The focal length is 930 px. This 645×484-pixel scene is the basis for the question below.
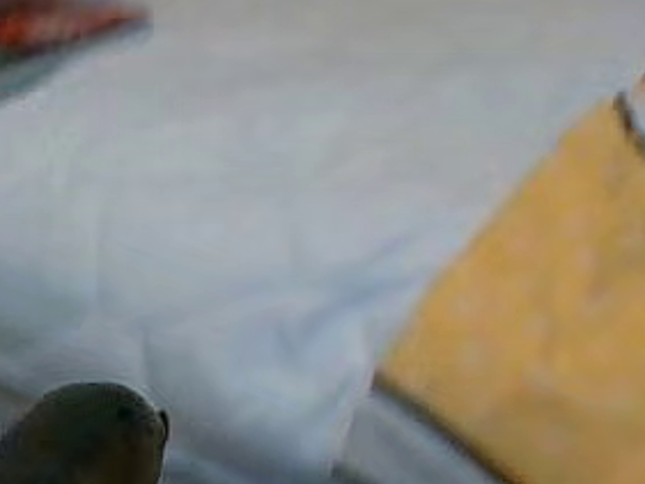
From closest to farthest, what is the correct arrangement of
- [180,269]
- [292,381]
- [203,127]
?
[292,381]
[180,269]
[203,127]

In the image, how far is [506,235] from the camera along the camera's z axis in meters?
0.43

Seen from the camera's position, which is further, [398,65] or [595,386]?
[398,65]

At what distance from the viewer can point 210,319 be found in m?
0.45

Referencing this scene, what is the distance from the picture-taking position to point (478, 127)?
22.92 inches

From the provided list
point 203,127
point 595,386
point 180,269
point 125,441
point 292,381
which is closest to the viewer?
point 125,441

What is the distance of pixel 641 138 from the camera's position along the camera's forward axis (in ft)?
1.64

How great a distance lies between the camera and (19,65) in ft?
2.48

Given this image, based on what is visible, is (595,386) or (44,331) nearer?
(595,386)

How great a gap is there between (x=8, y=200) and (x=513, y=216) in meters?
0.30

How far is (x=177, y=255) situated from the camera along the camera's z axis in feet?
1.60

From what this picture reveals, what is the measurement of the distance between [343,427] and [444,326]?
2.33 inches

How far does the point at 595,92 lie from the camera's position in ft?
2.04

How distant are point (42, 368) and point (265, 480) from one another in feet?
0.50

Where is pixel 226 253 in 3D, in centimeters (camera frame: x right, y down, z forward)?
(-4.9, 0.7, 48.2)

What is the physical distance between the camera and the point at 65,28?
83.5cm

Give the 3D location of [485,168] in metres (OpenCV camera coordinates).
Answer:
(0.091, -0.040, 0.525)

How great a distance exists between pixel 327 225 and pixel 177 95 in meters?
0.24

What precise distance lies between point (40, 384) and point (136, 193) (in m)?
0.13

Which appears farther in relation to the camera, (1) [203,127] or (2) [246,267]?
(1) [203,127]

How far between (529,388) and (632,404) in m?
0.04

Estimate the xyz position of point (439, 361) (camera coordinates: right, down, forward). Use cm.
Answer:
(4.6, 4.8, 36.3)

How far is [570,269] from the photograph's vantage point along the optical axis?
1.280 ft
